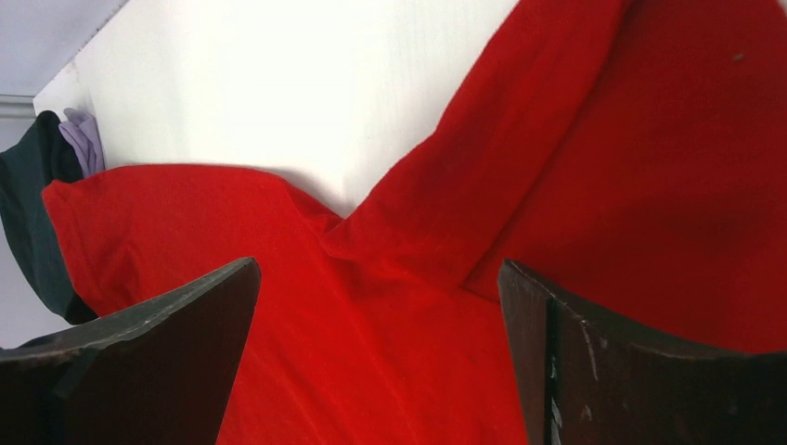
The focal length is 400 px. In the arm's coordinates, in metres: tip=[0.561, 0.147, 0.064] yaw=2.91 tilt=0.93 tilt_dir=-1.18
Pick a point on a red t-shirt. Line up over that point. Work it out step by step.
Red t-shirt: pixel (650, 167)
Spot straight below the gripper: (422, 251)
Error right in the picture ~ 0.081 m
Error up in the picture ~ 0.037 m
Picture right, in the arm's axes = (cos(yaw), sin(yaw)) = (cos(2.91), sin(2.91)) = (-0.973, 0.230)
Picture up, in the arm's axes = (-sin(yaw), cos(yaw)) = (-0.230, -0.973)
Move = error right * picture right + error up * picture up = 0.081 * (-0.973, 0.230) + 0.037 * (-0.230, -0.973) = (-0.087, -0.017) m
Goal = tip + move = (0.561, 0.147) + (-0.087, -0.017) = (0.474, 0.130) m
Length of the move = sqrt((-0.087)**2 + (-0.017)**2) = 0.089 m
Lined up already (within 0.02 m)? 0.089 >= 0.02, so no
